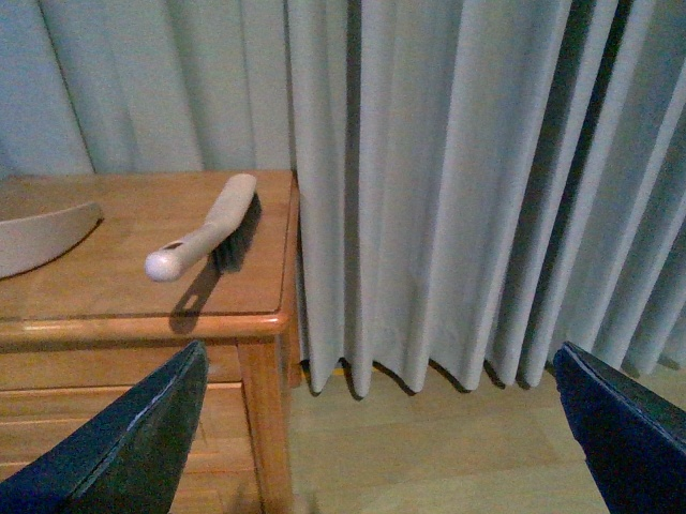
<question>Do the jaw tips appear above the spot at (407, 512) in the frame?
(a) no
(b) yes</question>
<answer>(b)</answer>
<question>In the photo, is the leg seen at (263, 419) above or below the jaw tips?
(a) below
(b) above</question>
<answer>(a)</answer>
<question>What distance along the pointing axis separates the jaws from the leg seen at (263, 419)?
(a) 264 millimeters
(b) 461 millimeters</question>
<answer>(a)</answer>
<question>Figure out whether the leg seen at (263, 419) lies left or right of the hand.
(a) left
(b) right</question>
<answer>(a)</answer>
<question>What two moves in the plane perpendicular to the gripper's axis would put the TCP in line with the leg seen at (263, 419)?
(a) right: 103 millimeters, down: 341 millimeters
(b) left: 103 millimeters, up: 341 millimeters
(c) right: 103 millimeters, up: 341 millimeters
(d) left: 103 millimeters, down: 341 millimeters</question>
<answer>(d)</answer>
